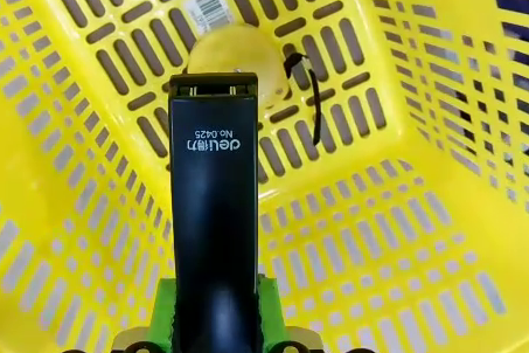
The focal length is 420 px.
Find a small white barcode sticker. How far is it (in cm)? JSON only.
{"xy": [209, 11], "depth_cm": 25.5}
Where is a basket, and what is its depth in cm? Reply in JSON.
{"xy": [20, 19], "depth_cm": 22.2}
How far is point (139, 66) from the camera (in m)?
0.272
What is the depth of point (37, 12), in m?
0.241
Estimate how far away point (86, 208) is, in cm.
22.7
